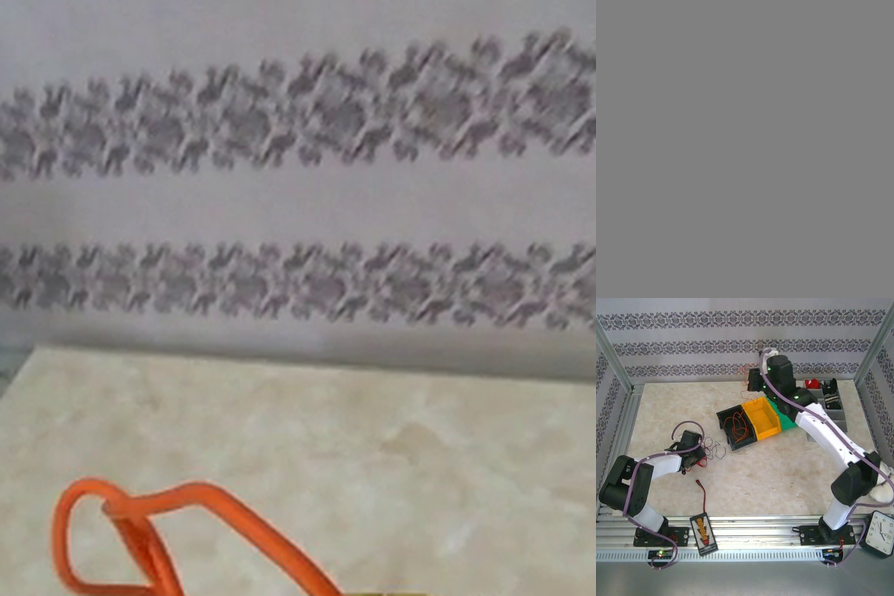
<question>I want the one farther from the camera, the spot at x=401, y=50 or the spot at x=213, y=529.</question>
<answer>When the spot at x=401, y=50 and the spot at x=213, y=529 are compared by camera distance, the farther is the spot at x=213, y=529.</answer>
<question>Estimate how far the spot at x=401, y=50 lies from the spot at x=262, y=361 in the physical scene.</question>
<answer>The spot at x=262, y=361 and the spot at x=401, y=50 sit about 30 cm from each other.</answer>
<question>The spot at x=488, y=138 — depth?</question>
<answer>Measured from the camera, the spot at x=488, y=138 is 47 cm away.</answer>
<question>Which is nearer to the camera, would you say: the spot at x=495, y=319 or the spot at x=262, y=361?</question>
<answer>From the camera's viewpoint, the closer of the spot at x=495, y=319 and the spot at x=262, y=361 is the spot at x=495, y=319.</answer>
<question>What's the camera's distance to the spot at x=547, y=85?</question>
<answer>In camera coordinates, the spot at x=547, y=85 has a depth of 43 cm.</answer>
